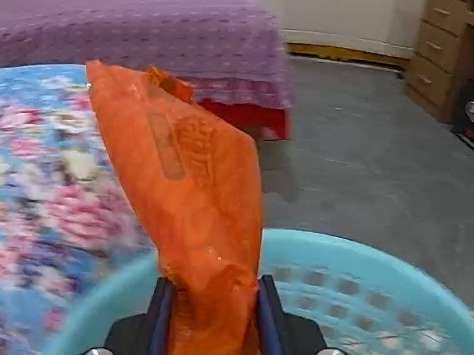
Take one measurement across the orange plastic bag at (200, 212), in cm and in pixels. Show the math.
Physical span ≈ 4.1 cm
Edges: (145, 228), (261, 196)
Span in pixels = √((261 − 145)² + (228 − 196)²) = 120 px
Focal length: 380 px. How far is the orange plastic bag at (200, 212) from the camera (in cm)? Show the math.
Depth = focal length × physical span / span in pixels = 380 × 4.1 / 120 = 13.0 cm
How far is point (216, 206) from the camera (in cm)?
12.4
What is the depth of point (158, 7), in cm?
98.4
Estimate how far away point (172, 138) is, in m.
0.132
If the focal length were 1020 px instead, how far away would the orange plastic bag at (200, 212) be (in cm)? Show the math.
Depth = focal length × physical span / span in pixels = 1020 × 4.1 / 120 = 34.9 cm
